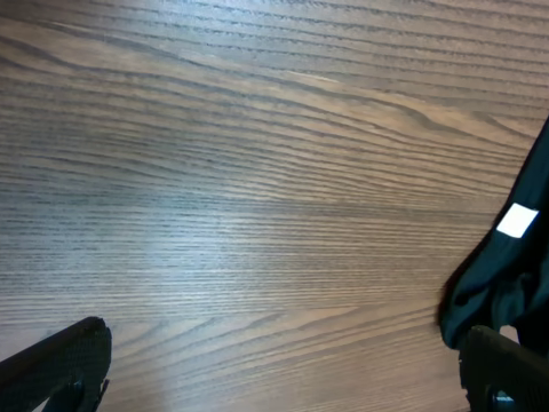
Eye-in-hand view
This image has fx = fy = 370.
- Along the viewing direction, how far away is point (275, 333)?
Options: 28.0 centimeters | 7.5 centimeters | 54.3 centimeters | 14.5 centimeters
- 28.0 centimeters
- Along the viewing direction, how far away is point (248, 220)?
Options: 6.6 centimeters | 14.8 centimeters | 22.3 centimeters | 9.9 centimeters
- 22.3 centimeters
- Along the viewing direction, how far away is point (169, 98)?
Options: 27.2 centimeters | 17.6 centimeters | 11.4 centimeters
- 17.6 centimeters
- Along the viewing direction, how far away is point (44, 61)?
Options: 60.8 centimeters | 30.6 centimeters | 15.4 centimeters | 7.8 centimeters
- 15.4 centimeters
